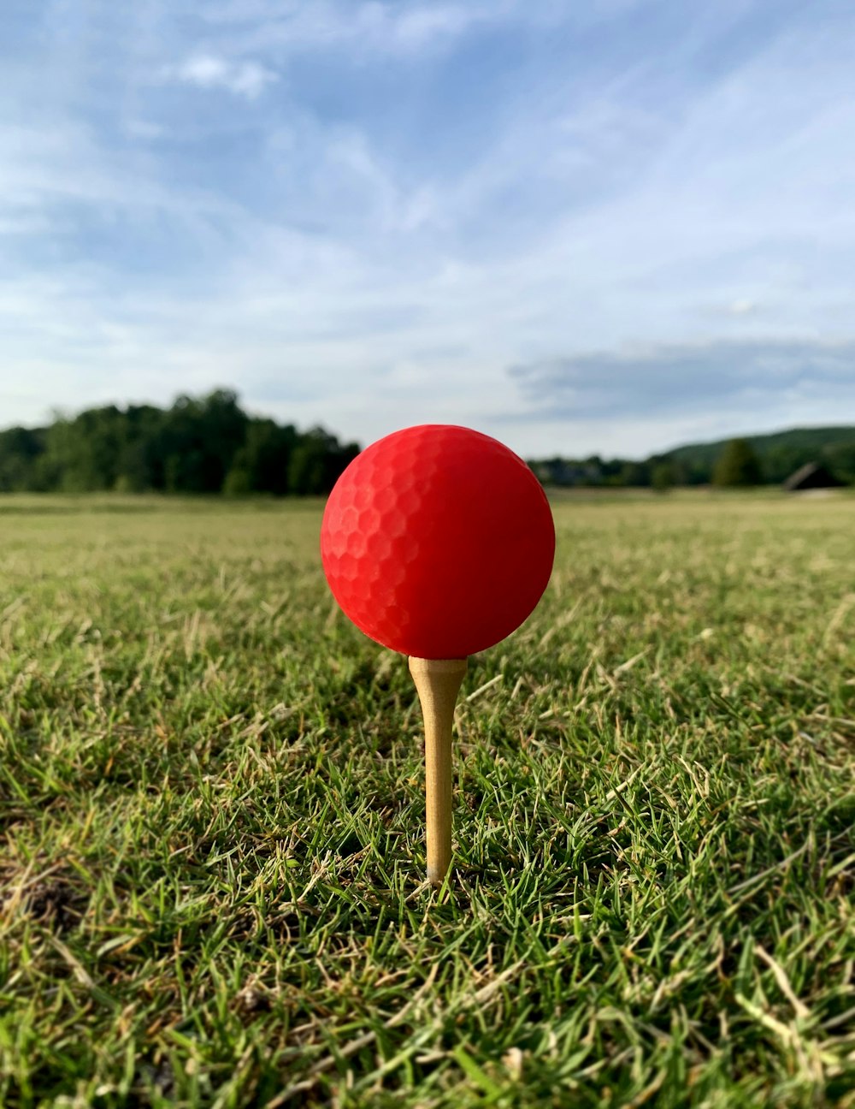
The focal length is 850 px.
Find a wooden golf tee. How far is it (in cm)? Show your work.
Position in the image: (439, 753)
Edges: (437, 660), (439, 884)
Apparent size = √((439 - 437)² + (884 - 660)²) = 224 px
Real size ≈ 4.2 cm
Distance from the camera = focal length × real size / apparent size = 850 × 4.2 / 224 = 15.9 cm
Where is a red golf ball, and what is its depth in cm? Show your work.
Position in the image: (437, 542)
Edges: (344, 472), (532, 610)
Apparent size = √((532 - 344)² + (610 - 472)²) = 233 px
Real size ≈ 4.2 cm
Distance from the camera = focal length × real size / apparent size = 850 × 4.2 / 233 = 15.3 cm
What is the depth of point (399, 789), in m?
0.19
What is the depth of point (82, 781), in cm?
19.7
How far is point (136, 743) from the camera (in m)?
0.21
